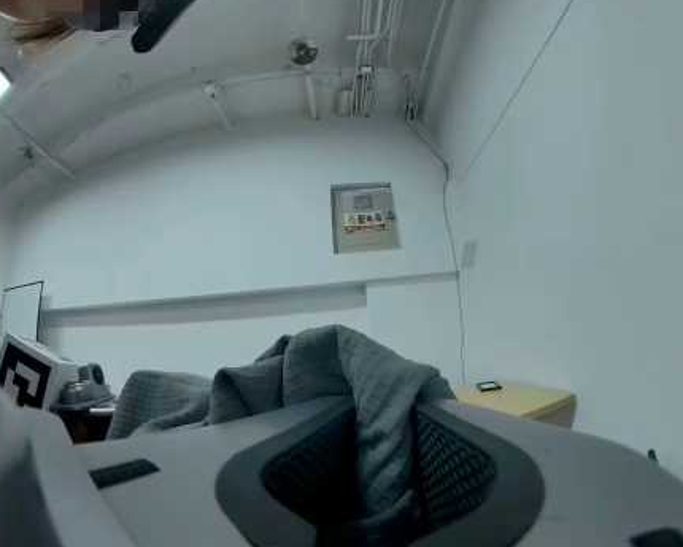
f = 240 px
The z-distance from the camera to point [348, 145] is 189.5 centimetres.
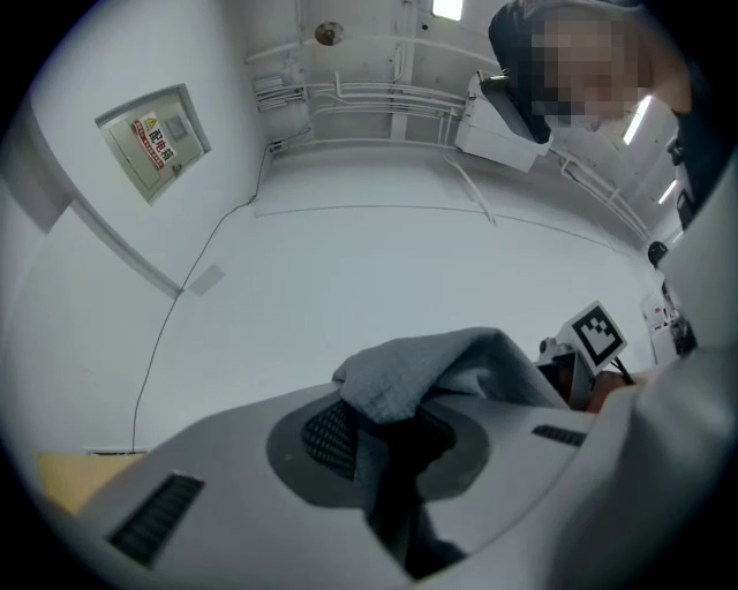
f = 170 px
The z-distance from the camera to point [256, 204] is 107.8 centimetres.
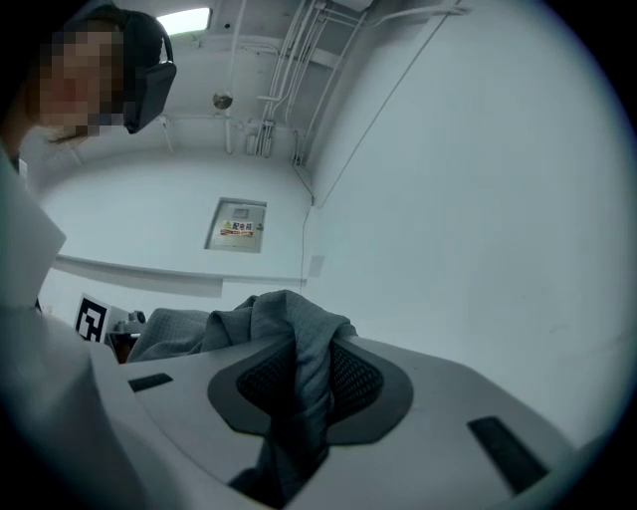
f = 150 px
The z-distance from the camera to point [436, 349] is 34.4 centimetres.
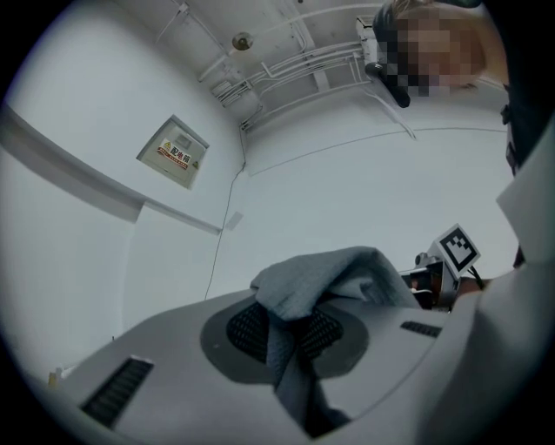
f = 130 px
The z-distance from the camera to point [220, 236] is 114.7 centimetres.
